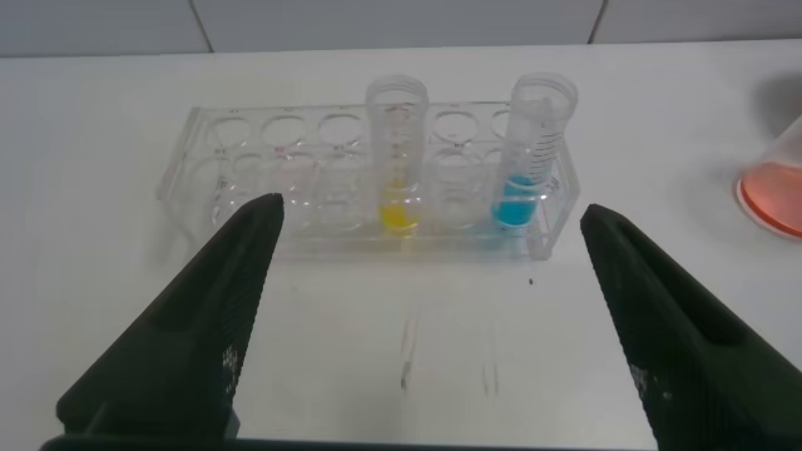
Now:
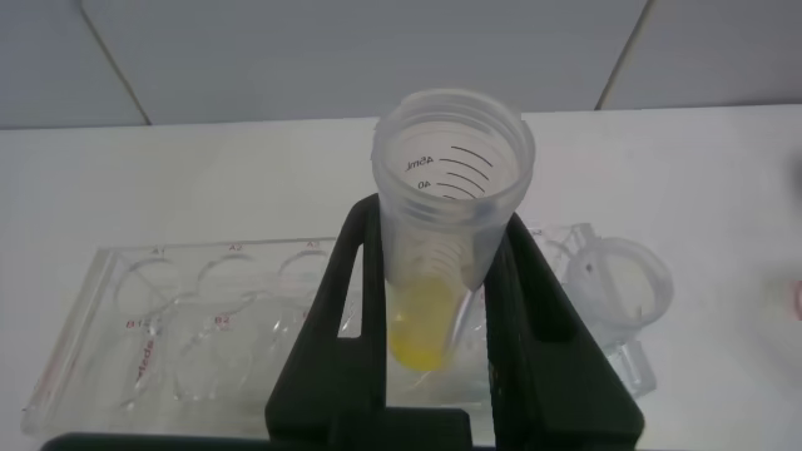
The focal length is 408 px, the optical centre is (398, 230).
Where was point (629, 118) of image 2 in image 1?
[617, 50]
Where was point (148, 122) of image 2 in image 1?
[211, 50]
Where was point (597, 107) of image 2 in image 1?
[589, 41]
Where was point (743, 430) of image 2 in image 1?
hidden
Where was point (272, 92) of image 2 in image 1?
[311, 23]
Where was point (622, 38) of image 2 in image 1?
out of view
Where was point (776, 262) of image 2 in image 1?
[725, 160]
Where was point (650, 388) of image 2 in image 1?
hidden
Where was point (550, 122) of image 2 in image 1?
[546, 53]
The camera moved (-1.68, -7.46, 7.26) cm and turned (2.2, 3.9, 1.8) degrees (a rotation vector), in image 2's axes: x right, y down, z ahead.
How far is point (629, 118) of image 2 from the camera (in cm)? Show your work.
Same point in image 1: (617, 50)
Lens distortion: small
Without the rotation = (617, 50) rotated by (-2.2, -3.9, -1.8) degrees = (574, 68)
Shift in x = 574 - 629 = -55 px
Pixels from centre = 574 - 398 = 176 px
Depth = (focal length · move right - pixels from centre · move ahead) / shift = (408 · (-1.68) - 176 · 7.26) / (-55) = (-685.44 - 1277.76) / (-55) = -1963.2 / (-55) = 35.7 cm
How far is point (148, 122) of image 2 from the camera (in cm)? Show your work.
Same point in image 1: (211, 50)
Lens distortion: small
Without the rotation = (211, 50) rotated by (-2.2, -3.9, -1.8) degrees = (174, 69)
Shift in y = 69 - 122 = -53 px
Pixels from centre = 69 - 230 = -161 px
Depth = (focal length · move down - pixels from centre · move ahead) / shift = (408 · (-7.46) - (-161) · 7.26) / (-53) = (-3043.68 - (-1168.86)) / (-53) = -1874.82 / (-53) = 35.4 cm
